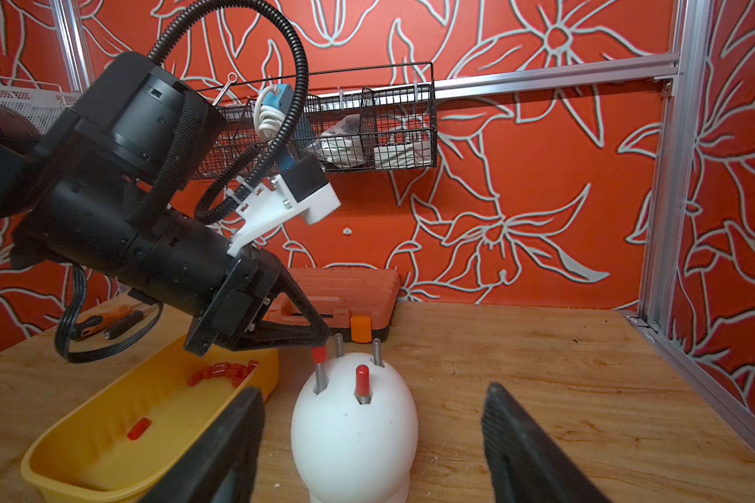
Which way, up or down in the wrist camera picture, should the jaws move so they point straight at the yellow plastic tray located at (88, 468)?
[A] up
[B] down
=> B
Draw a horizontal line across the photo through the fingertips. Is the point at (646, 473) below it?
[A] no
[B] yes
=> B
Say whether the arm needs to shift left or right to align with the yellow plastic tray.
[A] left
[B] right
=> A
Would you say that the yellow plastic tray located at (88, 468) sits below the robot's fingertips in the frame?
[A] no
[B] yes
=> B
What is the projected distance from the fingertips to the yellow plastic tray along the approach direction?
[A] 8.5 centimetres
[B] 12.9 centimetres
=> B
